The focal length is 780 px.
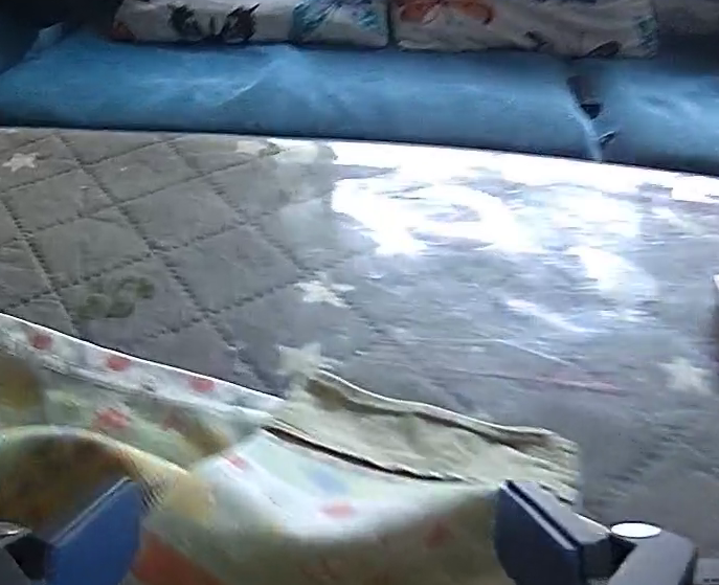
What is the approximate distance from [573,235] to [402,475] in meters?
0.187

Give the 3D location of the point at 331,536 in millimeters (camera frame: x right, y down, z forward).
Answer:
(-7, 64, 198)

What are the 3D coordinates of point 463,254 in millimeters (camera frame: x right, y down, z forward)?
(49, -18, 364)

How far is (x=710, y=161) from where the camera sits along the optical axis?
1.218 meters

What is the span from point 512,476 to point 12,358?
0.642ft

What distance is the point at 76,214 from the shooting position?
38.7cm

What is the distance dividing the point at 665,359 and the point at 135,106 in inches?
45.05

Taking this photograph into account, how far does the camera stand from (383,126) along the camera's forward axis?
1.240m

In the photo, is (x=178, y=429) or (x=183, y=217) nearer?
(x=178, y=429)

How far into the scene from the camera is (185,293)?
33.4 centimetres

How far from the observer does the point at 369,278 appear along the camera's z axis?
0.346m

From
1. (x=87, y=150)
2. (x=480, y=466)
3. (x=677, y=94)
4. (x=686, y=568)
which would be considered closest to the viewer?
(x=686, y=568)

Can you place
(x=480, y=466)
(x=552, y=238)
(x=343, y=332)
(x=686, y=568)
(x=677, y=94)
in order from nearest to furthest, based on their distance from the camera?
(x=686, y=568) < (x=480, y=466) < (x=343, y=332) < (x=552, y=238) < (x=677, y=94)

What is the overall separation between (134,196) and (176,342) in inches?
4.98

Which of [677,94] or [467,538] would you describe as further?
[677,94]

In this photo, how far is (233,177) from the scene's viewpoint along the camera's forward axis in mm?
418

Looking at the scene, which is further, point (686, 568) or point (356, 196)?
point (356, 196)

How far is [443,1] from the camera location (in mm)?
1577

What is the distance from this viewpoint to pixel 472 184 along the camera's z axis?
1.376 feet

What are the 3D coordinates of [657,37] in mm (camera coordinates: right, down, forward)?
(695, -589, 1646)

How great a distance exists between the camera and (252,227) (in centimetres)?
37.8

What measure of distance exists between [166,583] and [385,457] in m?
0.099

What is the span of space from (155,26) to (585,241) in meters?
1.387
